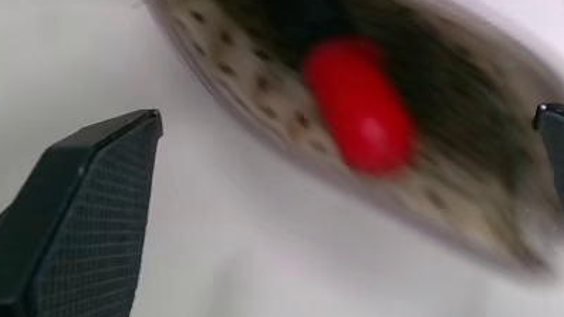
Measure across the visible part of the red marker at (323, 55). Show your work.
Physical size ≈ 2.4 cm
Endpoints: (301, 67), (360, 37)
Size in the image = sqrt((360 - 301)^2 + (67 - 37)^2) = 66 px
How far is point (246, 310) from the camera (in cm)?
17.9
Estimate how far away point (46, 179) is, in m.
0.069
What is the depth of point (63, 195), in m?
0.066
